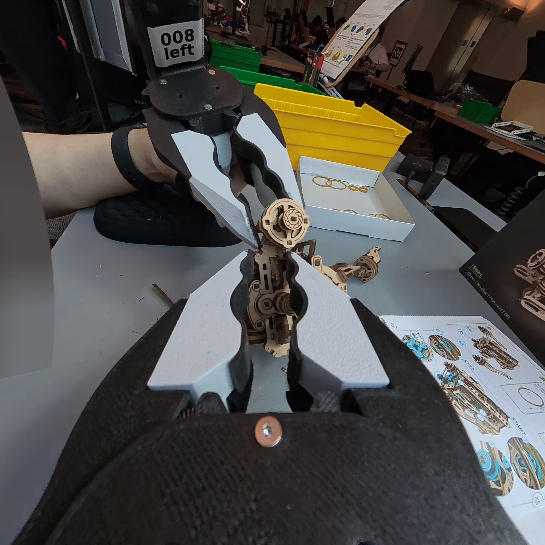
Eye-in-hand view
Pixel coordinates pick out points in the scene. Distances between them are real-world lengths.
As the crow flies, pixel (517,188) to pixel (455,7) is 692.9 cm.
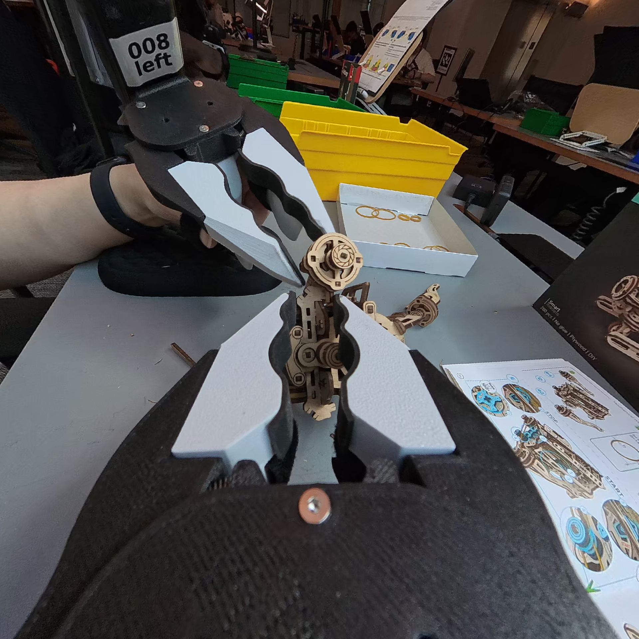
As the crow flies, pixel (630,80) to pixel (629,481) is 211.9 cm.
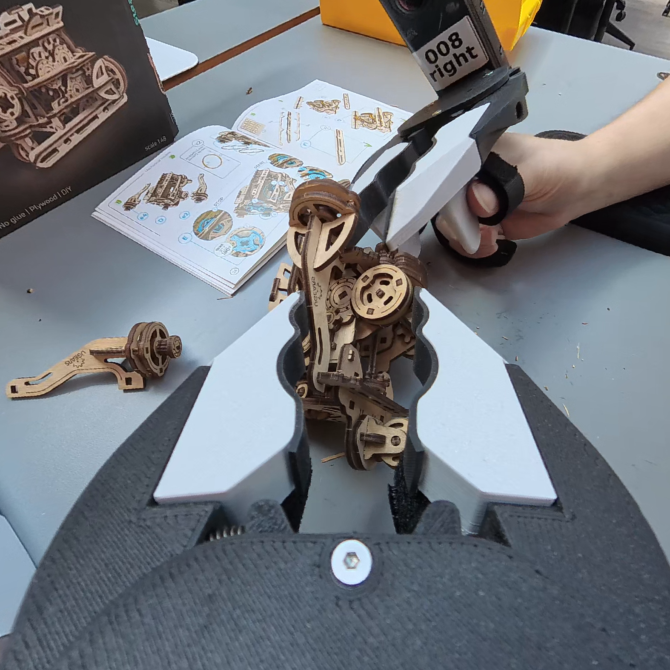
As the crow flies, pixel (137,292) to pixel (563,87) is 55.2 cm.
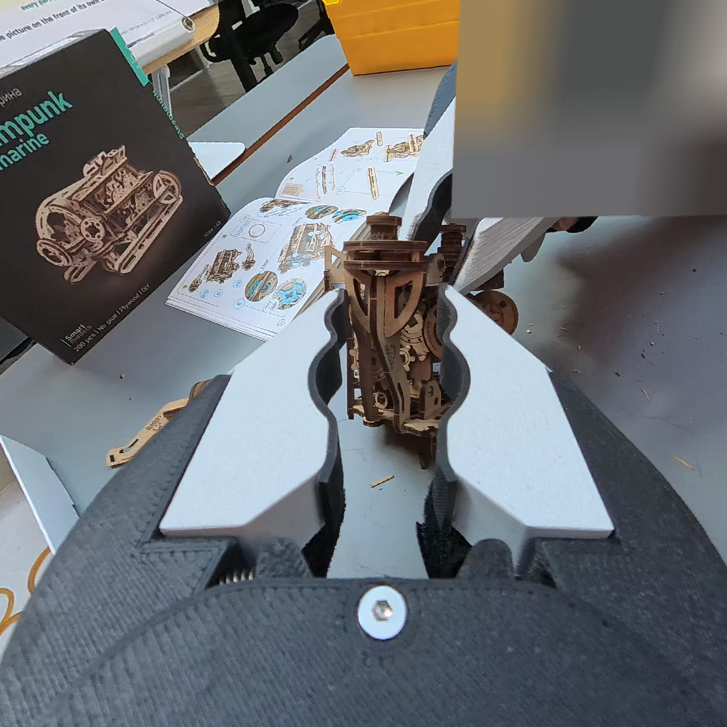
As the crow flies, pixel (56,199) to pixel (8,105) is 6.0 cm.
